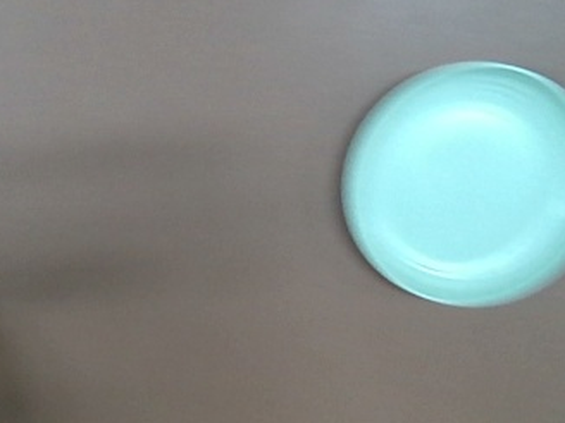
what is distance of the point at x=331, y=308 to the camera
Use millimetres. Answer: Around 595 mm.
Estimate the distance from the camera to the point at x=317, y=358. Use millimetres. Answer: Around 606 mm.
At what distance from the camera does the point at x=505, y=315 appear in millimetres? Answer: Around 598 mm.
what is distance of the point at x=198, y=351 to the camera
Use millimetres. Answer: Around 604 mm.
